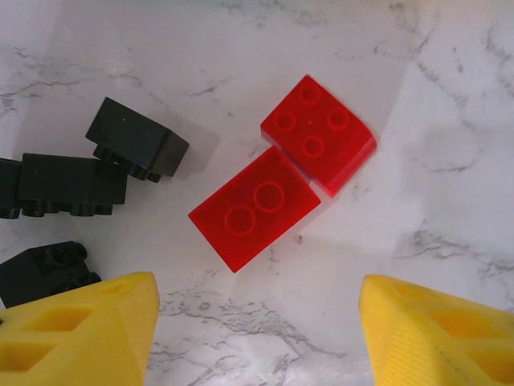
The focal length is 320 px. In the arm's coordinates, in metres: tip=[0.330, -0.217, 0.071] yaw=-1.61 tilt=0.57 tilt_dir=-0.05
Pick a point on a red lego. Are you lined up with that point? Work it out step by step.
Red lego: pixel (268, 197)
Going straight down, the gripper lands at: (259, 258)
Offset right in the picture ≈ 0.004 m
Offset up in the picture ≈ 0.029 m
Picture right, in the arm's axes = (cos(yaw), sin(yaw)) = (cos(-1.61), sin(-1.61)) = (-0.039, -0.999)
Picture up, in the arm's axes = (-sin(yaw), cos(yaw)) = (0.999, -0.039)
Move = offset right × picture right + offset up × picture up = 0.004 × (-0.039, -0.999) + 0.029 × (0.999, -0.039) = (0.029, -0.005) m
Target = tip + move = (0.330, -0.217) + (0.029, -0.005) = (0.359, -0.222) m
Length of the move = √(0.029² + (-0.005)²) = 0.029 m
Lined up (within 0.02 m)? 0.029 ≥ 0.02, so no
